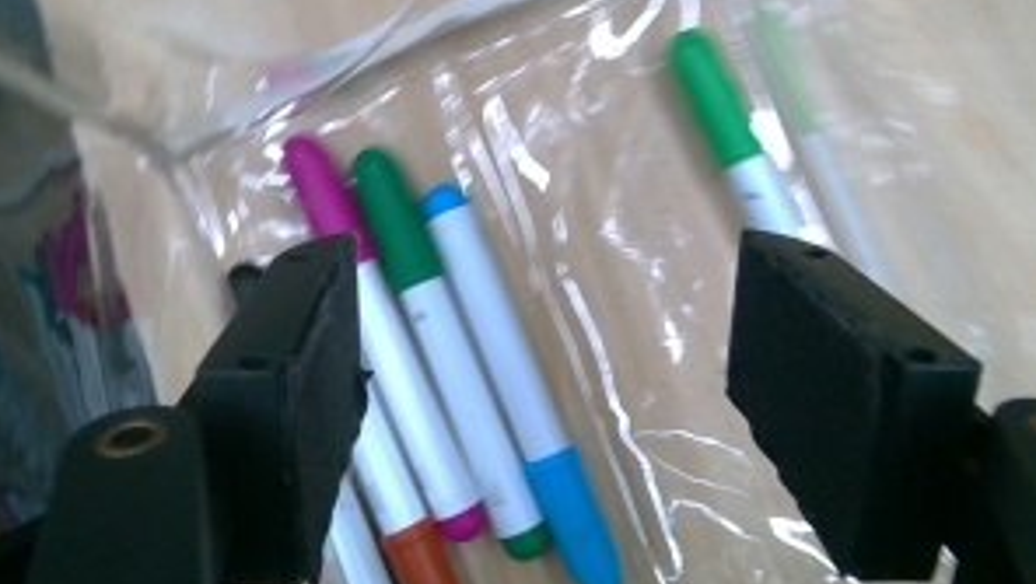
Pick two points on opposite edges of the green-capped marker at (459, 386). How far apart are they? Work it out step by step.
Actual size ≈ 13.3 cm
Opposite edges: (367, 153), (528, 559)
Size in pixels = √((528 - 367)² + (559 - 153)²) = 437 px
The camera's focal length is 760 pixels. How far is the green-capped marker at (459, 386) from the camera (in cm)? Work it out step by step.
Distance = focal length × actual size / size in pixels = 760 × 13.3 / 437 = 23.1 cm
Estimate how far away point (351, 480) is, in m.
0.230
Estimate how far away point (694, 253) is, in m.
0.249
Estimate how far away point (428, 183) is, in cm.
25.2
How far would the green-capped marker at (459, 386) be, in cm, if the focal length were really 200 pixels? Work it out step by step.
Distance = focal length × actual size / size in pixels = 200 × 13.3 / 437 = 6.1 cm
